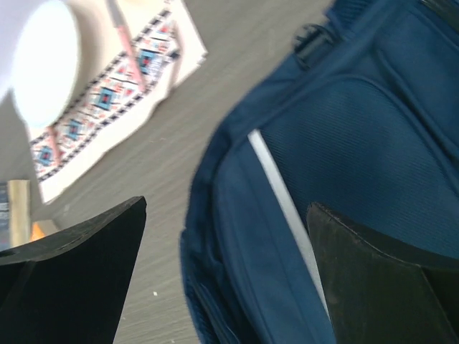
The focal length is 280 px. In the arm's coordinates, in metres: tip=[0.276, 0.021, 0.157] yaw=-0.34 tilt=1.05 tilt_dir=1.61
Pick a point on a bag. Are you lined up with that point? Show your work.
Bag: at (344, 143)
Spot straight below the gripper: (283, 200)
Error right in the image ~ 0.045 m
Error up in the image ~ 0.040 m
Image right, in the arm's axes = (cos(yaw), sin(yaw)) = (cos(-0.34), sin(-0.34)) = (0.943, -0.333)
Image up, in the arm's axes = (-sin(yaw), cos(yaw)) = (0.333, 0.943)
Move = error right * image right + error up * image up = 0.045 * (0.943, -0.333) + 0.040 * (0.333, 0.943) = (0.056, 0.023) m
New position = tip + move = (0.276, 0.021) + (0.056, 0.023) = (0.332, 0.044) m
Length of the move = sqrt(0.056**2 + 0.023**2) = 0.061 m
Lined up (within 0.02 m)? 0.061 >= 0.02, so no
